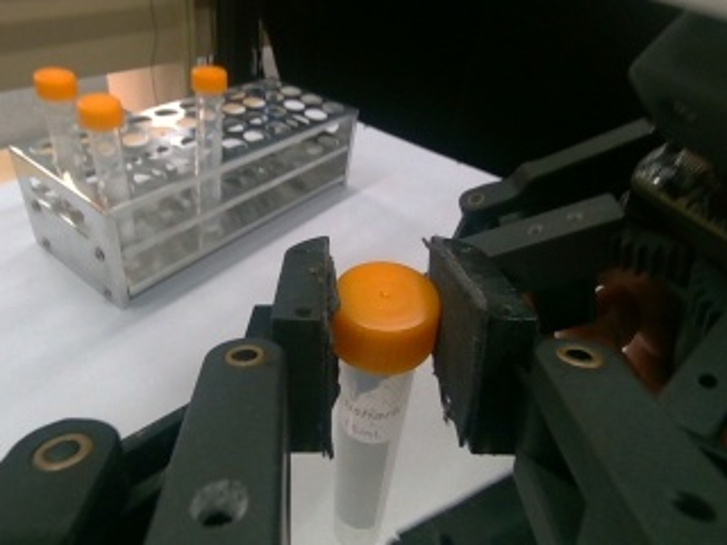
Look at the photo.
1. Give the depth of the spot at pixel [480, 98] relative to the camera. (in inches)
43.6 inches
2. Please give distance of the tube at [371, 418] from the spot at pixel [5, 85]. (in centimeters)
164.9 centimeters
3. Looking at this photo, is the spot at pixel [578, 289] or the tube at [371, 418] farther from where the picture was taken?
the spot at pixel [578, 289]
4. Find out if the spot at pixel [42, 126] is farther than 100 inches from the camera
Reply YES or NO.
NO
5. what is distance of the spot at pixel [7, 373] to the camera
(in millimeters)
252 millimeters
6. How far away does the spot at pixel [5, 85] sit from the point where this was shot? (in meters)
1.300 meters
